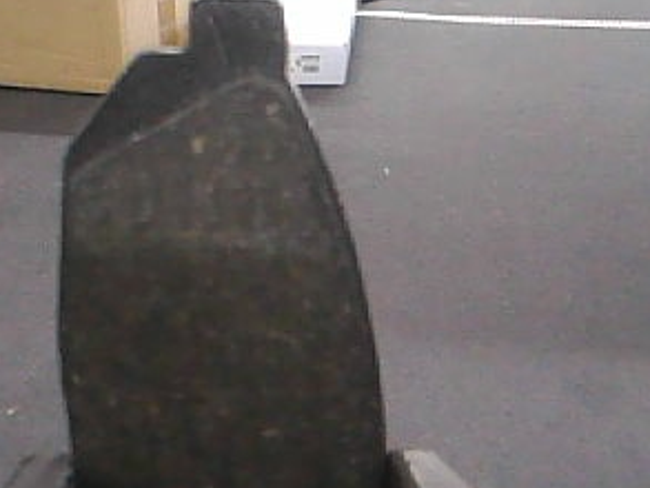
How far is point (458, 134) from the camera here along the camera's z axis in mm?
1018

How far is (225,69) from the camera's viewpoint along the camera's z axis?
121mm

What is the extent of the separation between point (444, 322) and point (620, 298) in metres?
0.120

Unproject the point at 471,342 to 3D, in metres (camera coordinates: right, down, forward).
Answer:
(0.091, 0.062, 0.695)

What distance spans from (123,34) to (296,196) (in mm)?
1010

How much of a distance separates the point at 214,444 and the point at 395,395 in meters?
0.528

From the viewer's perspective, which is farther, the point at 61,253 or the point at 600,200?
the point at 600,200

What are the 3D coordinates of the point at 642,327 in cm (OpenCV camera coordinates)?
(19.8, 5.3, 71.2)

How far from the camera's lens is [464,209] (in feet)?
2.861

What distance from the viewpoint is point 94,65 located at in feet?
3.627

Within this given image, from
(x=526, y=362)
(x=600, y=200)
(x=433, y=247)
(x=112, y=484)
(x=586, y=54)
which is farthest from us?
(x=586, y=54)

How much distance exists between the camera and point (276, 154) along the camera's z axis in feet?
0.389

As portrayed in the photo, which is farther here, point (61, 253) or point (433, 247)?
point (433, 247)

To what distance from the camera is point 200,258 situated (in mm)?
118

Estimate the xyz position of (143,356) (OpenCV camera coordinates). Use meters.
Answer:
(-0.020, 0.012, 0.118)

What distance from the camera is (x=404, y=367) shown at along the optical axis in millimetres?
668

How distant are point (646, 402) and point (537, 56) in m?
0.656

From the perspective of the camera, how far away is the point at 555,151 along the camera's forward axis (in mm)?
978

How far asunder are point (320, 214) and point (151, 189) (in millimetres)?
19

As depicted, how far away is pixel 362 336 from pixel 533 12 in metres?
1.315

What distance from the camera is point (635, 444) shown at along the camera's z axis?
0.601 metres

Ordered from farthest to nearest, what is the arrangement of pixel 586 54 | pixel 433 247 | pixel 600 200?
pixel 586 54, pixel 600 200, pixel 433 247

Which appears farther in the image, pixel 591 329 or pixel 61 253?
pixel 591 329
